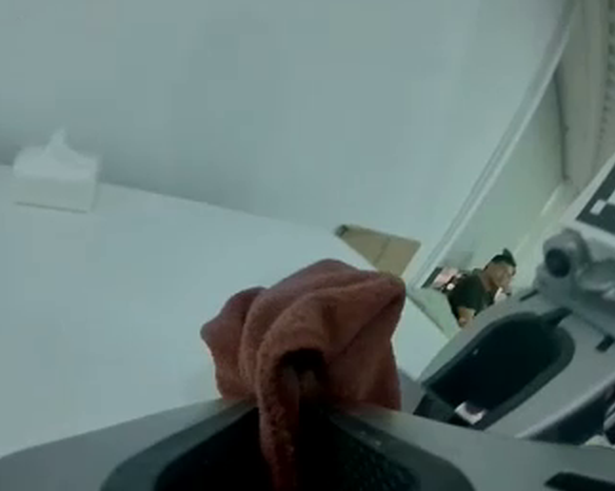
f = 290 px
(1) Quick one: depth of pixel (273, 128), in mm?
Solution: It's 596 millimeters away.
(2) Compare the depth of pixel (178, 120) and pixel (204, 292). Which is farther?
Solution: Pixel (178, 120).
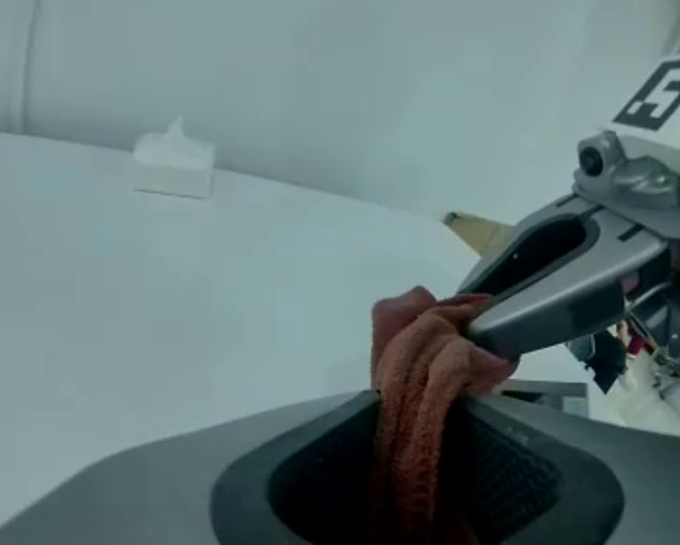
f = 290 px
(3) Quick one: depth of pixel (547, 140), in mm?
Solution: It's 800 millimeters away.
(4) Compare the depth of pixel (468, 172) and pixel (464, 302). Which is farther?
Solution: Pixel (468, 172).
